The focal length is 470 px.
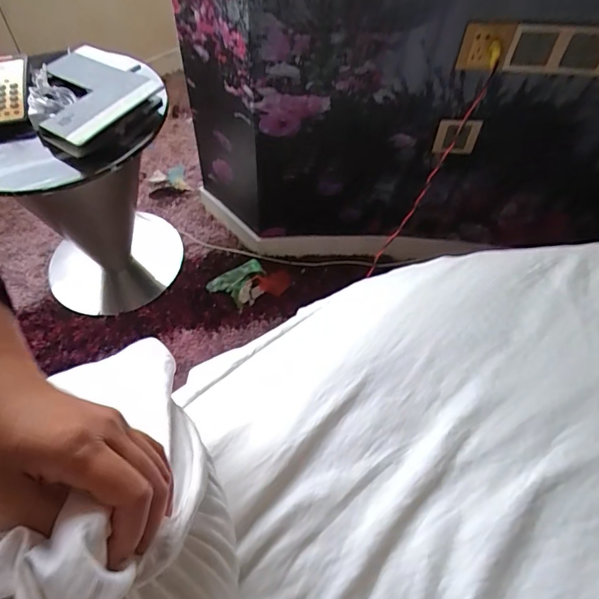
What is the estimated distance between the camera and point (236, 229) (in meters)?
1.326

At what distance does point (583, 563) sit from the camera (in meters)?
0.503

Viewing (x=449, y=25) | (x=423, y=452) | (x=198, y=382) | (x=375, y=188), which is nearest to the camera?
(x=423, y=452)

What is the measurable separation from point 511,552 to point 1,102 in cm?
105.1

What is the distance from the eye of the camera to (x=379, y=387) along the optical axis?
1.965 ft

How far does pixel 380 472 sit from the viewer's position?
21.54 inches

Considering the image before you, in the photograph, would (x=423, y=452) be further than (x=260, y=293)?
No

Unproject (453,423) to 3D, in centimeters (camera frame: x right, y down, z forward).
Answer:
(17.4, 14.1, 57.7)

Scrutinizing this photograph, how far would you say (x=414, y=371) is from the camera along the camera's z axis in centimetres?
60.9

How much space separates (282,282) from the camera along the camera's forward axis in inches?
50.68

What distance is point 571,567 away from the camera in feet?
1.644

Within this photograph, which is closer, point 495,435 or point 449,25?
point 495,435

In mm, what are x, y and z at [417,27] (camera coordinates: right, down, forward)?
(224, -519, 882)

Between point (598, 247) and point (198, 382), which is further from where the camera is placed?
point (598, 247)

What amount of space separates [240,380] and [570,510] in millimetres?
380

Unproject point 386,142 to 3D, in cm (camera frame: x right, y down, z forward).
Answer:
(19.0, -34.7, 103.4)

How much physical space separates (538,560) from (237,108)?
0.880 m

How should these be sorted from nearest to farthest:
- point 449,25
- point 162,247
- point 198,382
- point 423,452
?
point 423,452 < point 198,382 < point 449,25 < point 162,247

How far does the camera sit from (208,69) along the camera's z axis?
3.132 ft

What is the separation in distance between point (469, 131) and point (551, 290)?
1.577 ft

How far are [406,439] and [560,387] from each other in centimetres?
19.3

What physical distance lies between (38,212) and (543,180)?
1.164 metres

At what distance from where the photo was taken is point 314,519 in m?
0.523
